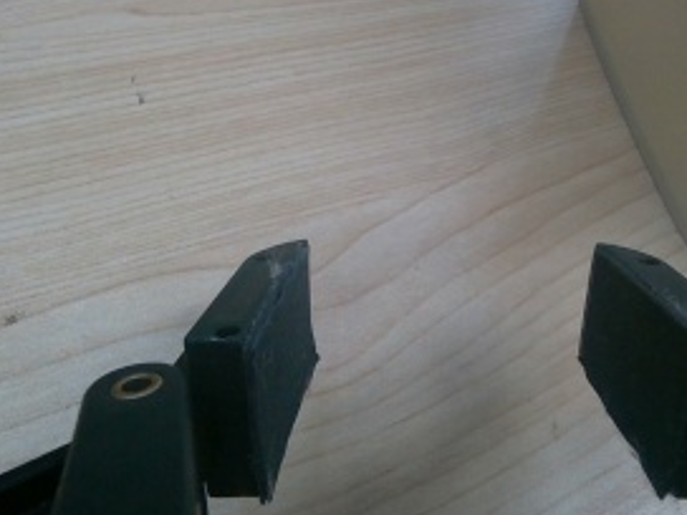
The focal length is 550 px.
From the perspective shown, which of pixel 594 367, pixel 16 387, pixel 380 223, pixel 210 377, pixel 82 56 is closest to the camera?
pixel 210 377

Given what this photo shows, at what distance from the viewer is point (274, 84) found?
0.168 metres

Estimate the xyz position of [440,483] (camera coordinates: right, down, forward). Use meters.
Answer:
(0.020, 0.047, 0.112)

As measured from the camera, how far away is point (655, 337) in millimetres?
76

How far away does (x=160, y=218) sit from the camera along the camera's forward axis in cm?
14.4

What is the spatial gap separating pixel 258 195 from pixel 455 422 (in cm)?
7.6

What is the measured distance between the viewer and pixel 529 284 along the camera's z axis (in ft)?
0.445

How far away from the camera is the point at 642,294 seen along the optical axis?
7.9 centimetres

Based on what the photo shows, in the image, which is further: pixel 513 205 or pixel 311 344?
pixel 513 205

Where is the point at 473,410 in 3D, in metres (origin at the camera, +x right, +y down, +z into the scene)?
(0.029, 0.034, 0.120)

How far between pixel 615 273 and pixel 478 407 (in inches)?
1.85

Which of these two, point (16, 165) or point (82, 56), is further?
point (82, 56)

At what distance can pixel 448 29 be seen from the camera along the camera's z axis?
18.4 centimetres

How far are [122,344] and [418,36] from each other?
13.1 cm

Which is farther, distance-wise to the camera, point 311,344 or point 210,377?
point 311,344

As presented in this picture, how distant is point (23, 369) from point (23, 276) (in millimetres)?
23

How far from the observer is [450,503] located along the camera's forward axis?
0.110 metres

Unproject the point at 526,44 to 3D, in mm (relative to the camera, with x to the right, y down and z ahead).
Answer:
(62, -73, 182)

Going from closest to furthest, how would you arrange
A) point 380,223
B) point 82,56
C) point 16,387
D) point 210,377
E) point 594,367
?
point 210,377, point 594,367, point 16,387, point 380,223, point 82,56

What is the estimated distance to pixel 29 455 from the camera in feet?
0.377

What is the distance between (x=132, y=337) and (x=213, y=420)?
62 mm

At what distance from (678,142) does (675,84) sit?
0.016m

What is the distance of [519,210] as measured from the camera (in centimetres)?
14.7
